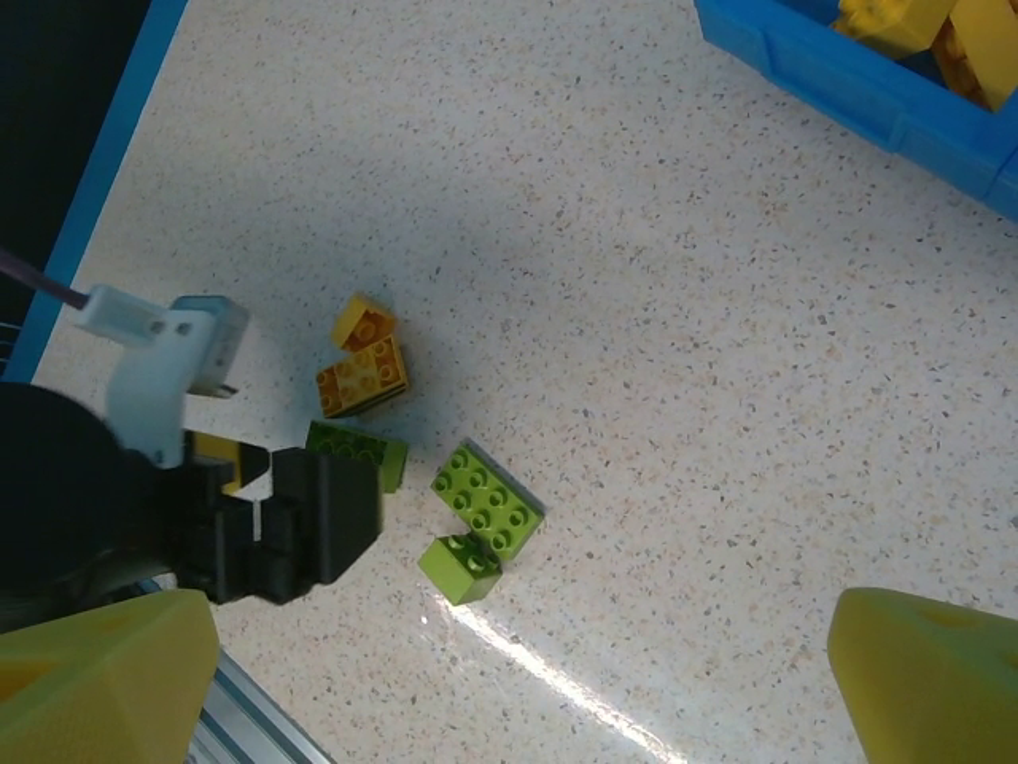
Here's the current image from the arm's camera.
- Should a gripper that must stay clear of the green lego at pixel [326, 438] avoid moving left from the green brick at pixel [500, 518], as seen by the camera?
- Yes
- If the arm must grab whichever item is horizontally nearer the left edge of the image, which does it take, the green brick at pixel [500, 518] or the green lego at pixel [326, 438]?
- The green lego
